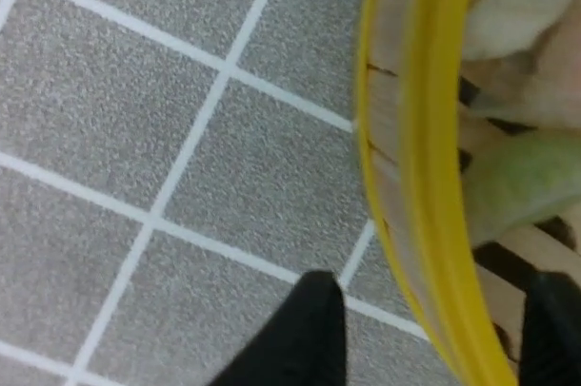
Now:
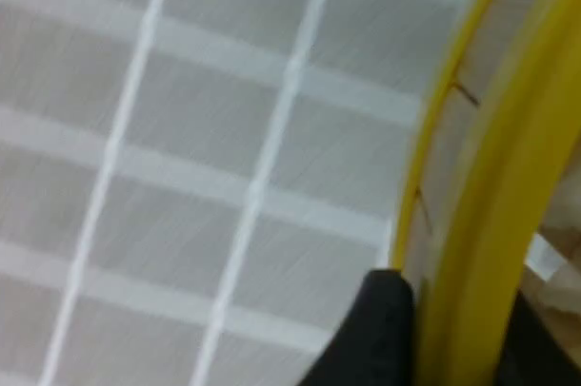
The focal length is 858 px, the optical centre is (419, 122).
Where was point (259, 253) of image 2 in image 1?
out of view
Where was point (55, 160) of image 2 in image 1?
out of view
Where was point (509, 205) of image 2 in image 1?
moved
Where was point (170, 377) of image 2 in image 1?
out of view
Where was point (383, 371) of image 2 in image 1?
on the gripper
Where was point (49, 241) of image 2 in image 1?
out of view
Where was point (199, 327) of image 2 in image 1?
out of view
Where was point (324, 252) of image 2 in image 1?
out of view
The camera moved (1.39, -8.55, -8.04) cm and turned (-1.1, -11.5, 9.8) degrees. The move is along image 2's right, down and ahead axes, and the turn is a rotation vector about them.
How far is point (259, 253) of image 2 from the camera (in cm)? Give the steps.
Same point in image 1: out of view, so can't triangulate
Depth by eye ≈ 26.9 cm
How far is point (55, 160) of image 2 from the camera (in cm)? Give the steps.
Same point in image 1: out of view, so can't triangulate
Depth by eye ≈ 26.1 cm
